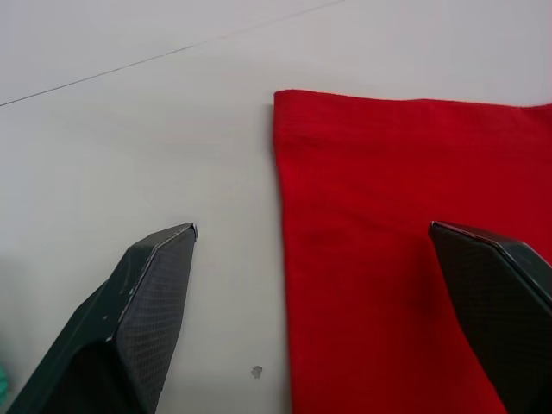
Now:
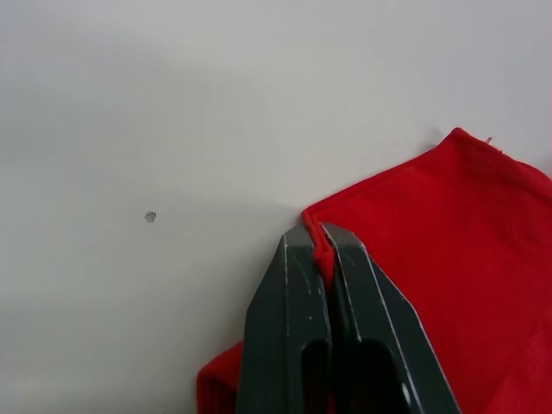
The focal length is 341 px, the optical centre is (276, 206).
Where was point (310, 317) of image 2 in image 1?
on the gripper
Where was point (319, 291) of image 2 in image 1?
on the gripper
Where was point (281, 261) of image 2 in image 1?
on the gripper
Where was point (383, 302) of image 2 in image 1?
on the gripper
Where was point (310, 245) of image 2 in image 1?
on the gripper
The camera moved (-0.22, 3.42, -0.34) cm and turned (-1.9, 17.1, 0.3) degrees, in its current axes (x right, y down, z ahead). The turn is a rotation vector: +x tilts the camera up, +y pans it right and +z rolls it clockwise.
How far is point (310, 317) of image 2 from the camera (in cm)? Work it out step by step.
In image 1: it moves with the camera, so can't triangulate
Depth ~ 5.8 cm
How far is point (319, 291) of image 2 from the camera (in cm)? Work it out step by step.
In image 1: it moves with the camera, so can't triangulate
Depth ~ 6.3 cm
